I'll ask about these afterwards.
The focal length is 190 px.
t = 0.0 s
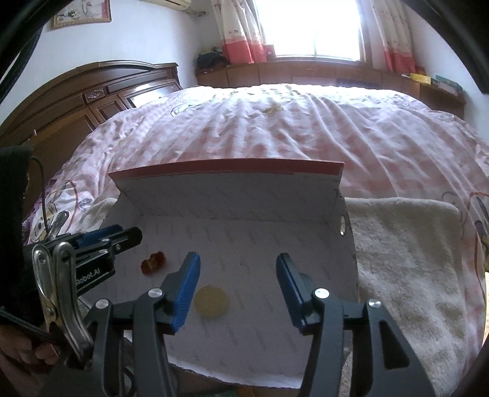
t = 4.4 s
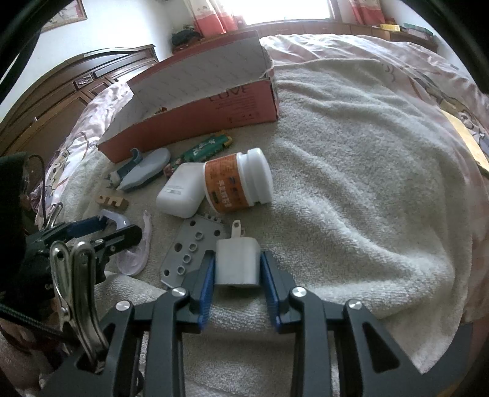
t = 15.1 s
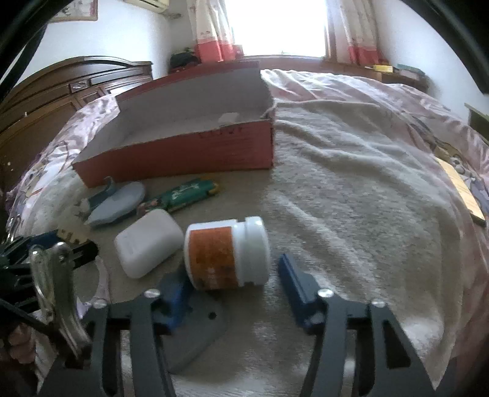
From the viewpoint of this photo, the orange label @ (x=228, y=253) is 9.0 centimeters away.
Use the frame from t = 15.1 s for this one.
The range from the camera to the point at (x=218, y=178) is 18.1 centimeters.
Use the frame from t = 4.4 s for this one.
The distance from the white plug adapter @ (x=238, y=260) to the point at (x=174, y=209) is 7.3 centimeters.
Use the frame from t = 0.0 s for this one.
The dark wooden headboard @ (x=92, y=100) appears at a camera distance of 76.2 centimeters.
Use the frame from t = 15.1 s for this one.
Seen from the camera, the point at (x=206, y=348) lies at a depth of 8.7 centimeters.
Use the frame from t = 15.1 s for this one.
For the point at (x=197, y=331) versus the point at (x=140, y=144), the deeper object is the point at (x=140, y=144).
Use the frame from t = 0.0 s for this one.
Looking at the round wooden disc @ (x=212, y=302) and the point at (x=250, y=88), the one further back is the point at (x=250, y=88).
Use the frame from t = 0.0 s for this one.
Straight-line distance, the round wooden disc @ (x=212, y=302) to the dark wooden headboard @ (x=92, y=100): 131.6 centimeters.
